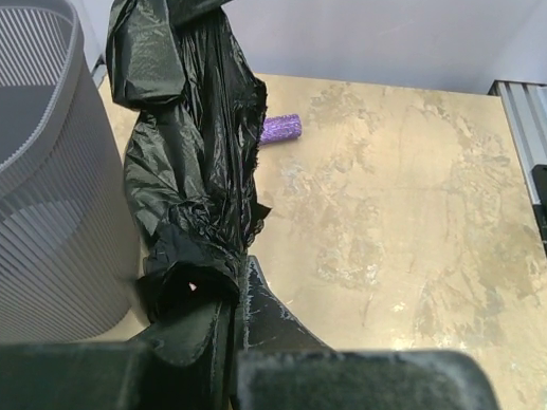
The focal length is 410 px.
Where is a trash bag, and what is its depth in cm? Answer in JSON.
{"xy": [197, 95], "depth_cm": 15.8}
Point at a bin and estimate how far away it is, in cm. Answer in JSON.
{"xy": [28, 243], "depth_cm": 29.4}
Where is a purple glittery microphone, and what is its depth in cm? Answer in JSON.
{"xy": [281, 128], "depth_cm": 63.0}
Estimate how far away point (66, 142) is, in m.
0.30
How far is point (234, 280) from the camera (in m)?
0.11
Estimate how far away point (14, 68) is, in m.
0.41
